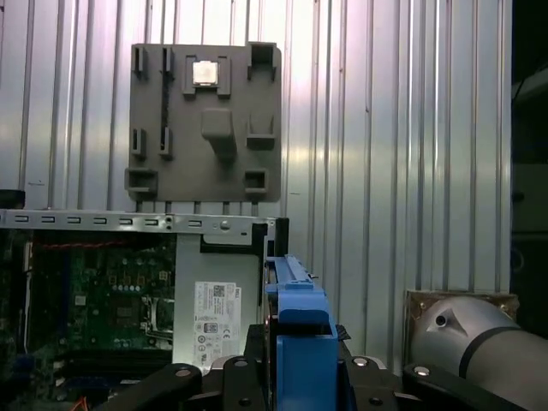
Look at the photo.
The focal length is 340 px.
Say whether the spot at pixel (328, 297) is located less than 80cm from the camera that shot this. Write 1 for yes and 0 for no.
1
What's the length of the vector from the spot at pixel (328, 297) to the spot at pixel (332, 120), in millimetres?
about 254mm
